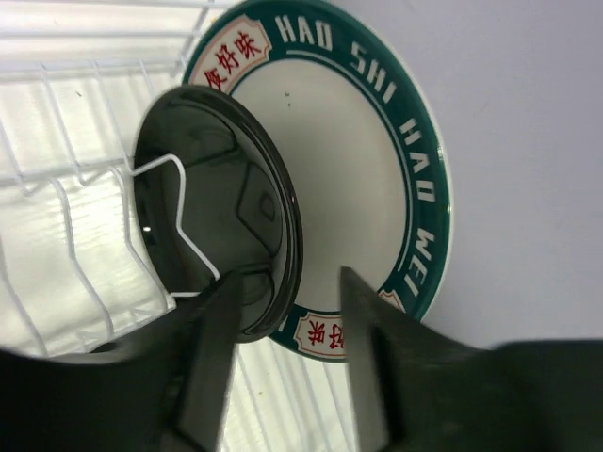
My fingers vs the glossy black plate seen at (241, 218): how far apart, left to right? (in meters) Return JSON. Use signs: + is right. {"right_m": -0.027}
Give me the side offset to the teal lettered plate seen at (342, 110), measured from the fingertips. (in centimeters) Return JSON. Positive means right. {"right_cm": 2.5}
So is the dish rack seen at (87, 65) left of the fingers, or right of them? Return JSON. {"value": "left"}
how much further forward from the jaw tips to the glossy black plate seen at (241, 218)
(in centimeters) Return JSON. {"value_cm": 4.9}
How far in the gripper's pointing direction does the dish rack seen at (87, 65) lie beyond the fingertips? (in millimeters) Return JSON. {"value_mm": 173}
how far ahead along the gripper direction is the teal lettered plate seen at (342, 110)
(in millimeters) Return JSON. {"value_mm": 78}
